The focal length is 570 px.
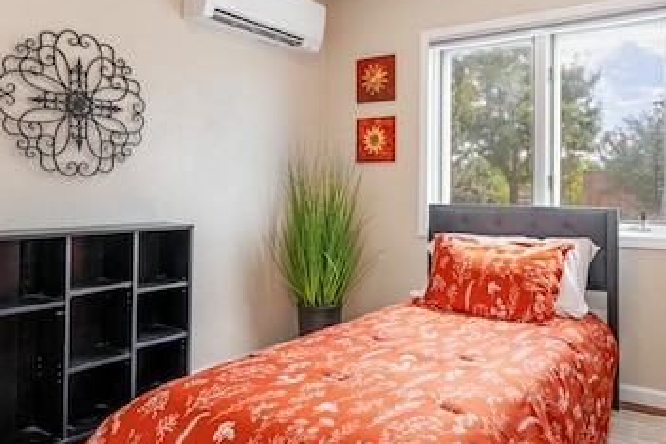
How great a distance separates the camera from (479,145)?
3610 millimetres

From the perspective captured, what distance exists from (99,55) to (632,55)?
9.38 feet

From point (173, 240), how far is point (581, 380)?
2.16 meters

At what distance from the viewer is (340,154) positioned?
417 centimetres

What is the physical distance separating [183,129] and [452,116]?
1.73 m

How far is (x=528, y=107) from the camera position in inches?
133

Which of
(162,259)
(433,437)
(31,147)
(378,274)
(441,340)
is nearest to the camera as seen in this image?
(433,437)

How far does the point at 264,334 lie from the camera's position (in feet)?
12.8

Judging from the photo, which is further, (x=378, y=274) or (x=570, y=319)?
(x=378, y=274)

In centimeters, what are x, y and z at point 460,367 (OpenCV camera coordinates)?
(45, 50, 196)

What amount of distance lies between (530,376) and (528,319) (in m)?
0.71

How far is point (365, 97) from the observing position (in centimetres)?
399

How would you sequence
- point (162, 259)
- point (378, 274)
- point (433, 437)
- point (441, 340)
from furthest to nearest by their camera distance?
point (378, 274), point (162, 259), point (441, 340), point (433, 437)

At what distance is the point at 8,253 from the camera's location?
2.65 metres

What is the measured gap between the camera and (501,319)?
2604mm

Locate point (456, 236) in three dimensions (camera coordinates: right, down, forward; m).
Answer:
(0.71, 0.08, 3.18)

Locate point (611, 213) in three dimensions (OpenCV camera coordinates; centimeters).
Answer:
(149, -5, 286)

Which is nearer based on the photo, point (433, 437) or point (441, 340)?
point (433, 437)

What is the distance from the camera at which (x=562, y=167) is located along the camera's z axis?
3259 mm

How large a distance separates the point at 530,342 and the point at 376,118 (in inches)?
84.9

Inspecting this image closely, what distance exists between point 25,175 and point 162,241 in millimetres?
754

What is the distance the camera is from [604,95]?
122 inches
